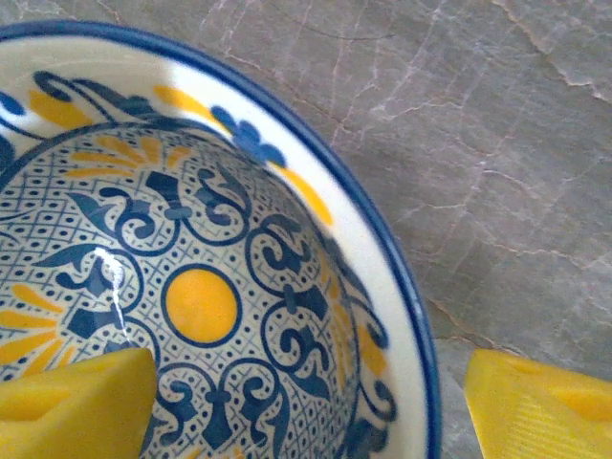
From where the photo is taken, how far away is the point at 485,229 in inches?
4.56

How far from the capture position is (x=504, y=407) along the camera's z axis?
0.076 m

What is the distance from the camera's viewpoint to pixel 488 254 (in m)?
0.117

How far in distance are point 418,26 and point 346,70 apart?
0.080 feet

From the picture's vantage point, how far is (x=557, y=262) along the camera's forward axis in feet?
0.373

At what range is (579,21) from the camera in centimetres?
10.4

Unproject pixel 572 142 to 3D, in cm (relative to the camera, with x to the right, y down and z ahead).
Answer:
(7.7, -2.4, 10.9)

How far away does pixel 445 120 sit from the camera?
0.113 m

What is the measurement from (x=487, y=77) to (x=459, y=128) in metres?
0.016

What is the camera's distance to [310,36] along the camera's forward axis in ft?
0.381

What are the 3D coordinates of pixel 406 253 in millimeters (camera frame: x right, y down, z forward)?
(31, 9, 121)

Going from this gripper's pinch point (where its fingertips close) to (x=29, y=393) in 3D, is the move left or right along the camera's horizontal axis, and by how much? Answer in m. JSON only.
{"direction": "left", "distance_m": 0.054}

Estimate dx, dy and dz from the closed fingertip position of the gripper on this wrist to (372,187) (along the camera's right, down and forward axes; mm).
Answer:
(20, -47, 26)

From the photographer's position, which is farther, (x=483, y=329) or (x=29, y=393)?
(x=483, y=329)

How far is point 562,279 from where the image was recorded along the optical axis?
11.4 centimetres

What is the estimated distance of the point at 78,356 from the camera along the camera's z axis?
0.379ft

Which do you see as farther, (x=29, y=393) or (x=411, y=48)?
(x=411, y=48)

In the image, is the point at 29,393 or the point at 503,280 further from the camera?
the point at 503,280

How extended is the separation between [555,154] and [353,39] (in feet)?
0.228

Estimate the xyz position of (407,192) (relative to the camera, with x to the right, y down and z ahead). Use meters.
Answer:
(0.031, -0.011, 0.118)

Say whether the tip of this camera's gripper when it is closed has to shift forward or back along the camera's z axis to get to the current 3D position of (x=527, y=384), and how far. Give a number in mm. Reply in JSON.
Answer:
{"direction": "back", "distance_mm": 22}

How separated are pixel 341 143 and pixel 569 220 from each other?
2.86 inches

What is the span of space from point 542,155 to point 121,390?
0.127 m

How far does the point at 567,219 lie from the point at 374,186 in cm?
5.9

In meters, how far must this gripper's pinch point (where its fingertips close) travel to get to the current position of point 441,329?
0.051
